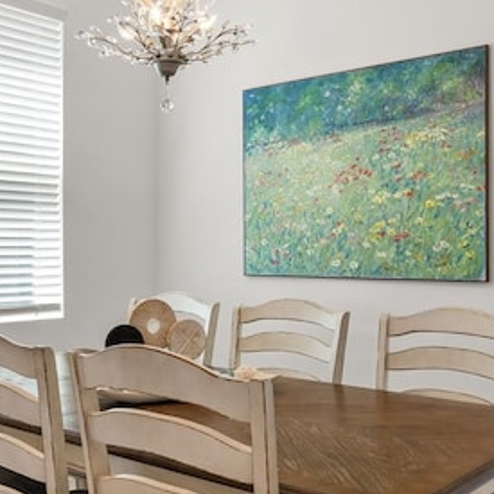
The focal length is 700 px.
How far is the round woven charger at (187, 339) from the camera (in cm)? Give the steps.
Opposite edges: (192, 319), (192, 360)
Actual size ≈ 12.6 cm
Size in the image = 360 - 319 = 41 px
Distance from the camera = focal length · actual size / size in the image = 700 · 12.6 / 41 = 215.1 cm
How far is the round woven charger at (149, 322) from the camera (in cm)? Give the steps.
Opposite edges: (152, 297), (152, 345)
Actual size ≈ 15.1 cm
Size in the image = 345 - 297 = 48 px
Distance from the camera = focal length · actual size / size in the image = 700 · 15.1 / 48 = 220.2 cm
